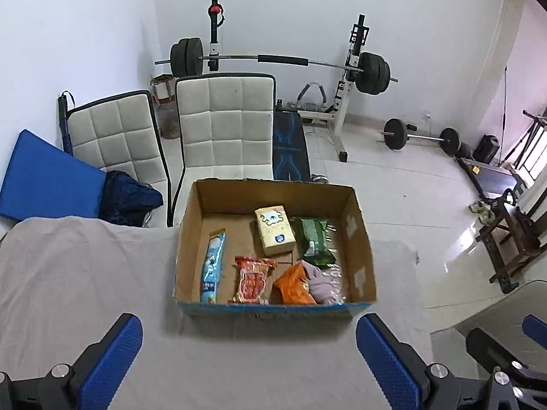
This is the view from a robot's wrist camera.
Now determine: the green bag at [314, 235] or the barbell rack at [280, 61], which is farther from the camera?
The barbell rack
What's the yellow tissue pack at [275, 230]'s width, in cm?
6.4 centimeters
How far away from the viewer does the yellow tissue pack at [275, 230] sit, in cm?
49.6 centimeters
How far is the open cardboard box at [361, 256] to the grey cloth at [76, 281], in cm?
57.7 centimeters
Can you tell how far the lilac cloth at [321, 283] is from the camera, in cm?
44.1 centimeters
